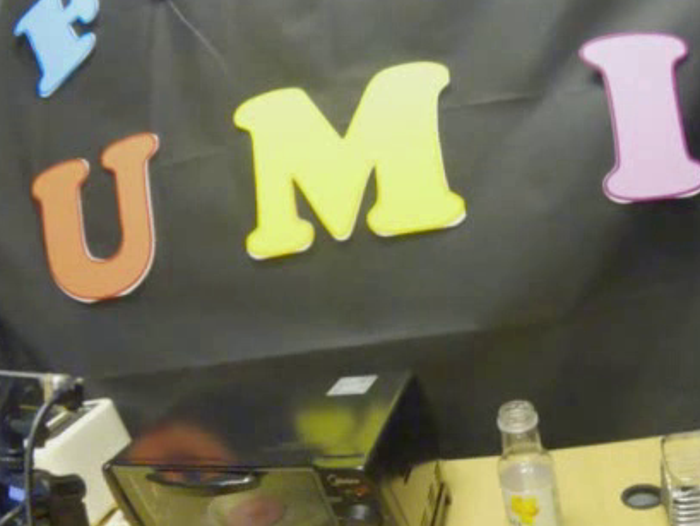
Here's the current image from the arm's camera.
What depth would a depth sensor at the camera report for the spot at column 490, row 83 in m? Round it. 0.78
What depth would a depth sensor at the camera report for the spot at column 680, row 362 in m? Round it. 0.71
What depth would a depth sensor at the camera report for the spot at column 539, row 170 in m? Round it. 0.76
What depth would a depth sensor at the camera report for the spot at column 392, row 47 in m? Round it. 0.82
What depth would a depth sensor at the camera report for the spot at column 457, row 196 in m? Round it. 0.81
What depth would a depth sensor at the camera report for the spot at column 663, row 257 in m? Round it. 0.71
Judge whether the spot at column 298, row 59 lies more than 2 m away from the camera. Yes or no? No.
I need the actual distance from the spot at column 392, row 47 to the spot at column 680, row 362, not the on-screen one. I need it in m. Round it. 0.73
